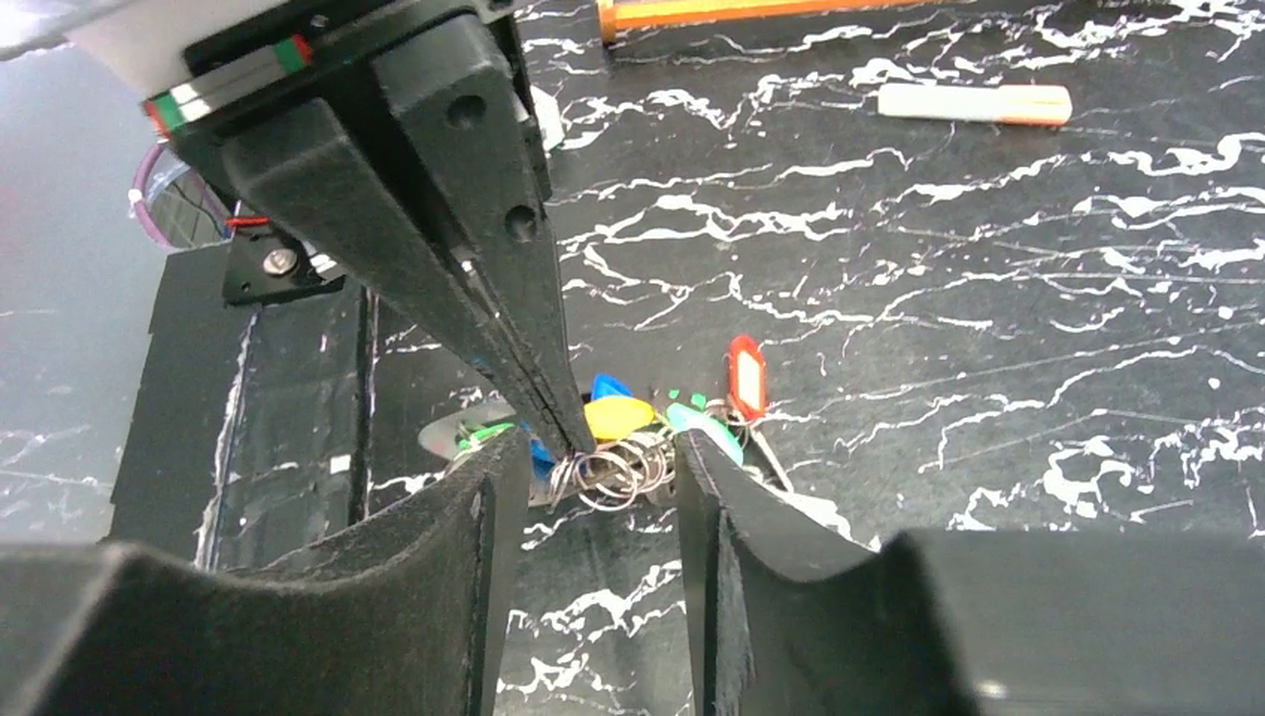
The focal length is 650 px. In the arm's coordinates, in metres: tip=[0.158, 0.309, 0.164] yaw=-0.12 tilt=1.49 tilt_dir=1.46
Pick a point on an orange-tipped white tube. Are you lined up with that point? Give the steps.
Orange-tipped white tube: pixel (1012, 103)
Spot straight below the gripper: (637, 612)
Error right in the picture ≈ 0.247 m
Error up in the picture ≈ 0.300 m
Picture right, in the arm's axes = (cos(yaw), sin(yaw)) = (cos(-0.12), sin(-0.12)) = (0.993, -0.120)
Picture up, in the arm's axes = (-sin(yaw), cos(yaw)) = (0.120, 0.993)
Move = error right × picture right + error up × picture up = 0.247 × (0.993, -0.120) + 0.300 × (0.120, 0.993) = (0.281, 0.268) m
Goal = tip + move = (0.158, 0.309) + (0.281, 0.268) = (0.439, 0.577) m
Length of the move = √(0.281² + 0.268²) = 0.388 m
Lined up (within 0.02 m)? 0.388 ≥ 0.02, so no
